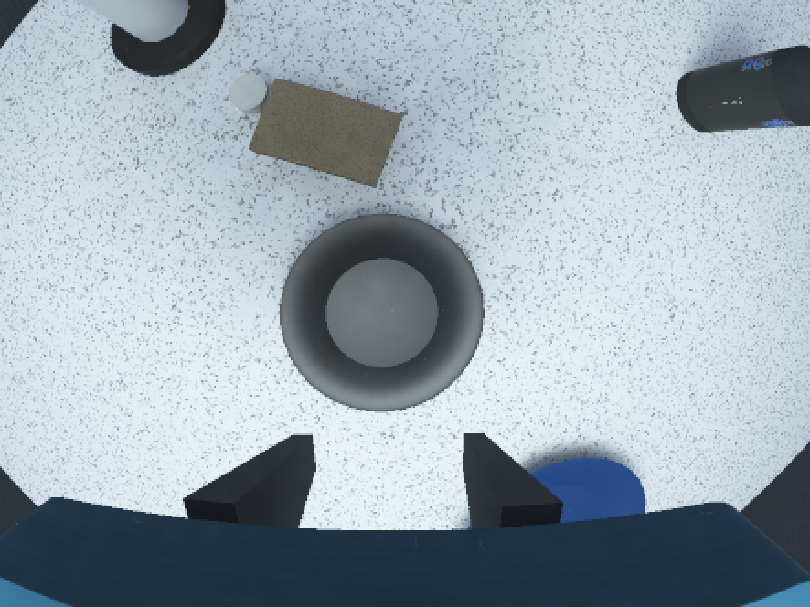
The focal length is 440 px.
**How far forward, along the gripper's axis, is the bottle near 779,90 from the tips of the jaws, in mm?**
about 74 millimeters

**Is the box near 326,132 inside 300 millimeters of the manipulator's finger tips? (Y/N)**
Y

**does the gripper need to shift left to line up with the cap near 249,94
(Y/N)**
Y

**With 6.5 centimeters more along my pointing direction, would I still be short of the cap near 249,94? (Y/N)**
Y

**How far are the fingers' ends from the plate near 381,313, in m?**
about 0.185 meters

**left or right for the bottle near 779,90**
right

